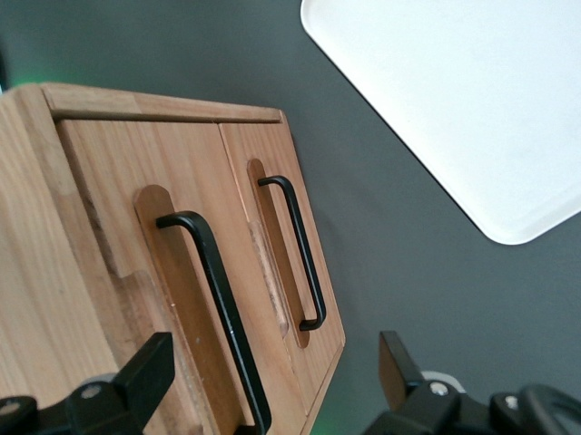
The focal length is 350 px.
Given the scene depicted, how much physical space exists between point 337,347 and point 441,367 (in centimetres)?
14.2

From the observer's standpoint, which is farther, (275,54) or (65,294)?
(275,54)

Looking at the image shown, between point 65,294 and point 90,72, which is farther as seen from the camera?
point 90,72

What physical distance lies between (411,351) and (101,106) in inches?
18.15

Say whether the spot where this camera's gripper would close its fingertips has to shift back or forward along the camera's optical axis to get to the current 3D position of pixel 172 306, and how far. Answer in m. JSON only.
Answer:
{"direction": "forward", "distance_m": 0.065}

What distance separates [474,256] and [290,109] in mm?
294

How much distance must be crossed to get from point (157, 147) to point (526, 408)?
0.773 ft

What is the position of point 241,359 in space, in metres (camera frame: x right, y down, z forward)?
(-0.034, 0.091, 0.222)

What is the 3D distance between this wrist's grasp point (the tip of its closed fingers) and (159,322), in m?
0.093

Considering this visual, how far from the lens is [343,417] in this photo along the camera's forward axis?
0.549 meters

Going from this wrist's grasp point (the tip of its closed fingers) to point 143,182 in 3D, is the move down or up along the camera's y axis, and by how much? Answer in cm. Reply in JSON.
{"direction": "up", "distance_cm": 7.6}

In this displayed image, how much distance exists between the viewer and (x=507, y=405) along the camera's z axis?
0.088m

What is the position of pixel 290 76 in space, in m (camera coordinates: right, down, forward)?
(-0.005, -0.181, 0.447)

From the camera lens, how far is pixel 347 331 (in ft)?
1.666

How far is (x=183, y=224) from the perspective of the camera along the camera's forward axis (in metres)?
0.212

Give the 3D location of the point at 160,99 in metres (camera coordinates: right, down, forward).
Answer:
(-0.096, -0.085, 0.249)

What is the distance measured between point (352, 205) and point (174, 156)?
26.4 centimetres

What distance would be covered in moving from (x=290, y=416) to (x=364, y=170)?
11.31 inches

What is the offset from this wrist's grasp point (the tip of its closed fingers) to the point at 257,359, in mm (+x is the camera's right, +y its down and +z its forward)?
(-22, 68, 144)

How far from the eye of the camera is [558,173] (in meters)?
0.364

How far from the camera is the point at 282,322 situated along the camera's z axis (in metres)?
0.352

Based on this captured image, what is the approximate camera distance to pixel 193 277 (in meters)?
0.241

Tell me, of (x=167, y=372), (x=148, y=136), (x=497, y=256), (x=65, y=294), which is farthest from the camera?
(x=497, y=256)

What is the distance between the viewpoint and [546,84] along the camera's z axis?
0.350 metres

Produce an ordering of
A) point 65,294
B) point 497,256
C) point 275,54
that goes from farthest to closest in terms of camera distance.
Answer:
point 275,54 > point 497,256 > point 65,294

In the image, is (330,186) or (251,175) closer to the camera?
(251,175)

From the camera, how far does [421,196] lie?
1.388 ft
